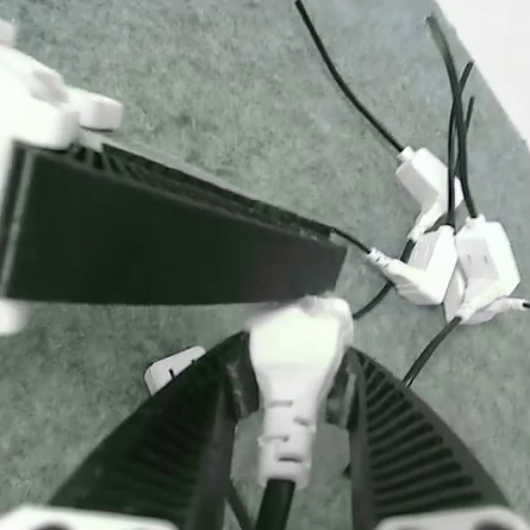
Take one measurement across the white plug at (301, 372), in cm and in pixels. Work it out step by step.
Physical span: about 4.1 cm
Edge pixels: (301, 303), (301, 488)
Apparent span = 488 - 303 = 185 px
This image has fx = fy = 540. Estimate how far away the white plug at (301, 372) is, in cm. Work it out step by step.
Distance = focal length * physical span / apparent span = 540 * 4.1 / 185 = 12.0 cm
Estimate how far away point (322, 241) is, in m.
0.139
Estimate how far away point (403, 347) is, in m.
0.364
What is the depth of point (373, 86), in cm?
43.7
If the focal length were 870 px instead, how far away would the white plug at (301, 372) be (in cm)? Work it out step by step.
Distance = focal length * physical span / apparent span = 870 * 4.1 / 185 = 19.3 cm
